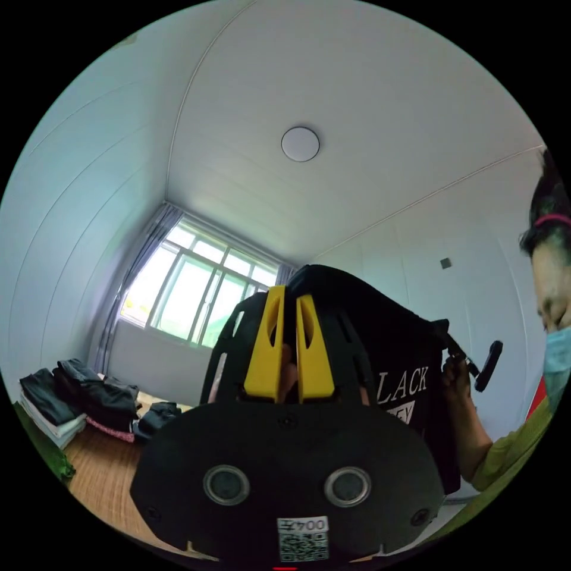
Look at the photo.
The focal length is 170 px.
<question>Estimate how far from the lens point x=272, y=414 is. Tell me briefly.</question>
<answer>Point x=272, y=414 lies at roughly 1.9 in from the camera.</answer>
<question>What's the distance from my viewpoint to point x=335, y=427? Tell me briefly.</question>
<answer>Point x=335, y=427 lies at roughly 1.7 in from the camera.</answer>
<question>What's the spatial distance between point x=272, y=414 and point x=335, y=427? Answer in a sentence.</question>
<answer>The vector from point x=272, y=414 to point x=335, y=427 has a length of 0.8 in.</answer>
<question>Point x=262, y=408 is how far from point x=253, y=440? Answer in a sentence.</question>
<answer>Measured point to point, point x=253, y=440 and point x=262, y=408 are 0.5 in apart.</answer>
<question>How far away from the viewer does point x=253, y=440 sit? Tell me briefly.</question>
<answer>In camera coordinates, point x=253, y=440 has a depth of 1.6 in.</answer>
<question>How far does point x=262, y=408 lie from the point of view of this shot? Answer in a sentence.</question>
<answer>From where the picture was taken, point x=262, y=408 is about 2.0 in away.</answer>
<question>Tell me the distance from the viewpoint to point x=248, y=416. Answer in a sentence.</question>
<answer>The distance between the camera and point x=248, y=416 comes out to 1.8 in.</answer>
